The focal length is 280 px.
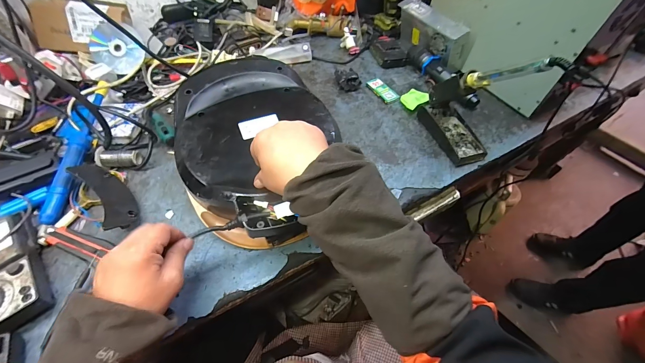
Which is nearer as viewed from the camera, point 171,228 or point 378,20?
point 171,228

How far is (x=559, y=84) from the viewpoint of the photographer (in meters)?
0.627

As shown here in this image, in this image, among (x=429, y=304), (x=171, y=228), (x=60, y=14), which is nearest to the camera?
(x=429, y=304)

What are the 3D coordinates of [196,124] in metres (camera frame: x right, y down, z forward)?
(-0.210, -0.095, 0.466)

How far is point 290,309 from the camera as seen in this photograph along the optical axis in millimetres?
1129

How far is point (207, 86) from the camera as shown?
19.41 inches

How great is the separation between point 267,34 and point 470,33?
0.556 m

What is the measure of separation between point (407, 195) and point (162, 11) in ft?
2.735

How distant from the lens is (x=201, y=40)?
30.08 inches

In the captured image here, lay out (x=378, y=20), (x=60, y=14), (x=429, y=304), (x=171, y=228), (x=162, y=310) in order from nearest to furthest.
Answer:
(x=429, y=304)
(x=162, y=310)
(x=171, y=228)
(x=60, y=14)
(x=378, y=20)

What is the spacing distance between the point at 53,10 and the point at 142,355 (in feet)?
2.600

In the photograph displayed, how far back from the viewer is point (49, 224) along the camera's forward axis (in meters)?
0.460

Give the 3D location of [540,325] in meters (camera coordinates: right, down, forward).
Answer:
(0.886, 0.585, 1.137)

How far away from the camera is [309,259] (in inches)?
17.46

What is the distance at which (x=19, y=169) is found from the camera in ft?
1.605

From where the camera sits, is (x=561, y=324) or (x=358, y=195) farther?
(x=561, y=324)

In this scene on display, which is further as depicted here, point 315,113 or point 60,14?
point 60,14

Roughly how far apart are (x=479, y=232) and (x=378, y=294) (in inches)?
48.08

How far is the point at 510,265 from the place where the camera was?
4.258 feet

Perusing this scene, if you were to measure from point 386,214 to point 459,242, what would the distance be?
49.20 inches

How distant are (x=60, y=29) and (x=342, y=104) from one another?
67.2cm

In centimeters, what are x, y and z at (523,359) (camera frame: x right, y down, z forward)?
(18.9, 16.7, 26.1)

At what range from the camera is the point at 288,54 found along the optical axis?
76.0 cm
